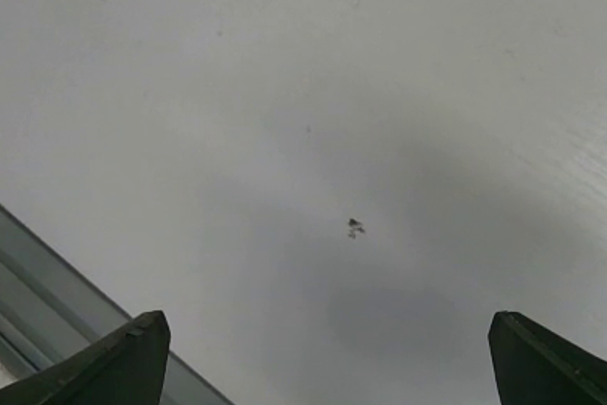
lateral move to align with the metal rail at (2,250) (mm; count right as positive): -219
TCP to the metal rail at (2,250) along tool axis (mm): 180
